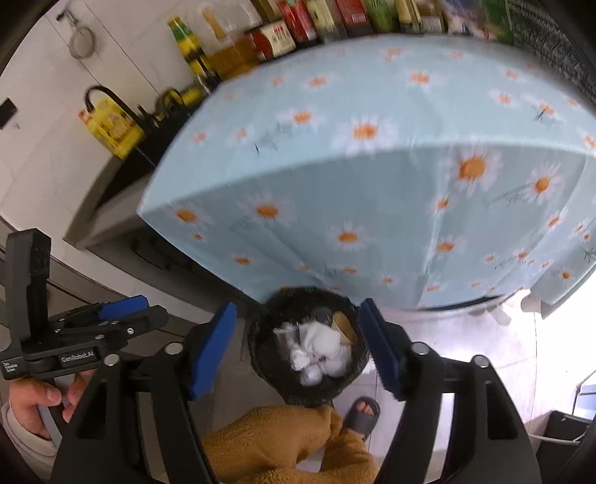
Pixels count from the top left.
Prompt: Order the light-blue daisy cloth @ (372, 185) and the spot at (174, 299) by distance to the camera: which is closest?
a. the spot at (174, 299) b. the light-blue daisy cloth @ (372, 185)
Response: b

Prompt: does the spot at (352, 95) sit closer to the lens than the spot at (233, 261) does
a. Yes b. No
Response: a

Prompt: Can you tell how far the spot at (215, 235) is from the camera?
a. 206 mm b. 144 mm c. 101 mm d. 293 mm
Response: d

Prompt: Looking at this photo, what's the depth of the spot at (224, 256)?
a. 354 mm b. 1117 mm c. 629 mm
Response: a

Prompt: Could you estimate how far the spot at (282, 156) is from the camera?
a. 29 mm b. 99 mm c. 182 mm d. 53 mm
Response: c

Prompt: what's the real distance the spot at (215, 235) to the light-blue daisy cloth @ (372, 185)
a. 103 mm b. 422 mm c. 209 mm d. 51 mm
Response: c

